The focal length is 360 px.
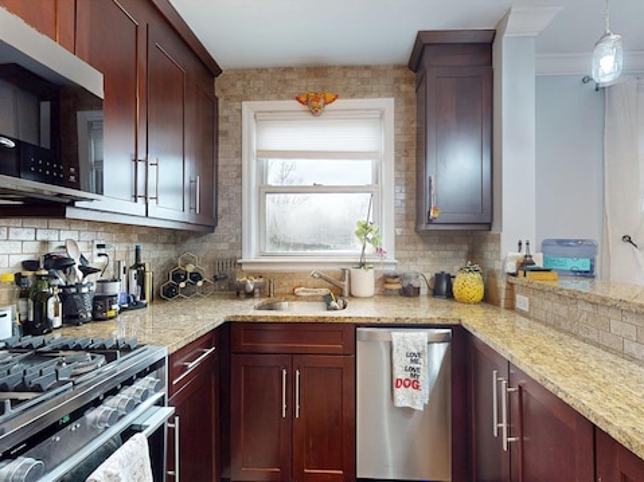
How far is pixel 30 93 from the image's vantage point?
108cm

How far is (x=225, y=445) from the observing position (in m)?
1.95

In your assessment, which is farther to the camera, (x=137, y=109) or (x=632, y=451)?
(x=137, y=109)

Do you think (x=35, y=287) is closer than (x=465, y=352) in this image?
Yes

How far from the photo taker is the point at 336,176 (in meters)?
2.69

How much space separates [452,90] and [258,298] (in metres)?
1.85

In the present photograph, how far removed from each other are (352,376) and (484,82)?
75.6 inches

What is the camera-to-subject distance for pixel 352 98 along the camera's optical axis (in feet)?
8.54

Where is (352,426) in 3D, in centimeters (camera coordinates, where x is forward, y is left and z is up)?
(188, -17, -97)

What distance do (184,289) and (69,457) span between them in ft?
5.55

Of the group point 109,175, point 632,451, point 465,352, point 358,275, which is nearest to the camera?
point 632,451

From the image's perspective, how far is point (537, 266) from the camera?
198 centimetres

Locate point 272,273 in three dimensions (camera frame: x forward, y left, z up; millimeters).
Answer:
(2656, 355, -234)

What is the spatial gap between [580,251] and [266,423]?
241cm

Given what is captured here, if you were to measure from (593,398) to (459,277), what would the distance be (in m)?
1.42

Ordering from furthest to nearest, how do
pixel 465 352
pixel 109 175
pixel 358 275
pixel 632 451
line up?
pixel 358 275 → pixel 465 352 → pixel 109 175 → pixel 632 451

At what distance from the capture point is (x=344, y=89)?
8.58ft

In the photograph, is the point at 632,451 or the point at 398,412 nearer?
the point at 632,451

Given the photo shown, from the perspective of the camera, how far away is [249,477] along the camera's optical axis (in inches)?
75.8

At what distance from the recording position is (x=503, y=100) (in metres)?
2.10

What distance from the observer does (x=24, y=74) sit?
1.05 m

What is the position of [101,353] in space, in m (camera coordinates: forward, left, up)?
(1.17, 0.68, -0.35)

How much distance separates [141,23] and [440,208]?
73.3 inches
